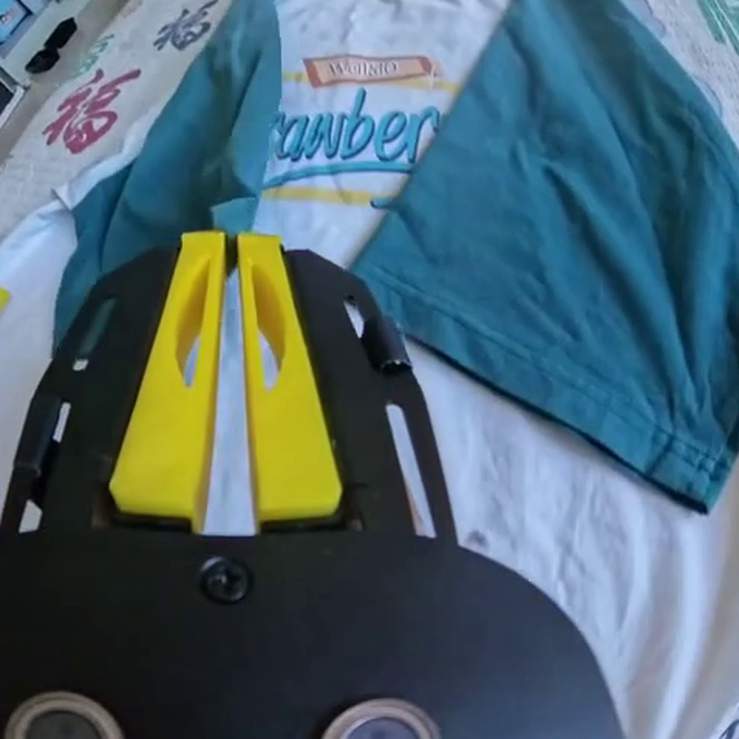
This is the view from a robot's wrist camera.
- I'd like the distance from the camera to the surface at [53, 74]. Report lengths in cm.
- 105.9 cm from the camera.
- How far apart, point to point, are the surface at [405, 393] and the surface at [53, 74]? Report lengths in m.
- ~1.853 m
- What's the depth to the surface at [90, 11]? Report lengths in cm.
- It's 111.2 cm away.
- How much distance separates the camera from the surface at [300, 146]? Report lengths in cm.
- Roughly 21.0 cm.
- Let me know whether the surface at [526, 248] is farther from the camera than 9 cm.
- yes
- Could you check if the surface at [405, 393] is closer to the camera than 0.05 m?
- no
